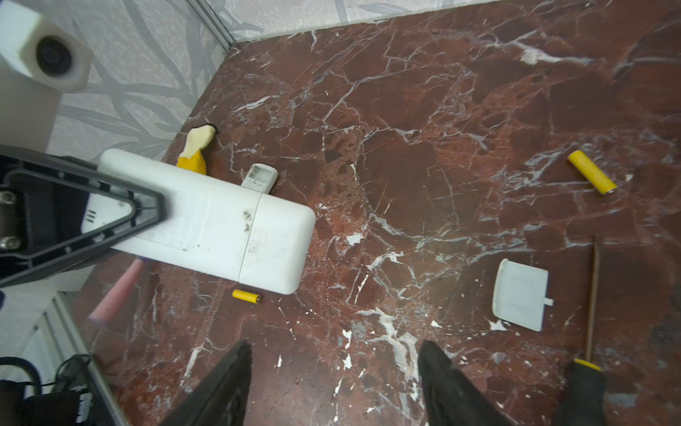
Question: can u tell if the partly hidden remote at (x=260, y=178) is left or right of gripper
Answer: left

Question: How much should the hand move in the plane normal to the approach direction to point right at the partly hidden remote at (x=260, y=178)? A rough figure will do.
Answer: left 0.11 m, down 0.04 m

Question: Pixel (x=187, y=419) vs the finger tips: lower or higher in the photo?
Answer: lower

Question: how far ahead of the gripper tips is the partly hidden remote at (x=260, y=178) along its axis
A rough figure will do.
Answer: ~0.31 m

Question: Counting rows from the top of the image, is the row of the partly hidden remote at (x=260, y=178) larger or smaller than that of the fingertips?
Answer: smaller

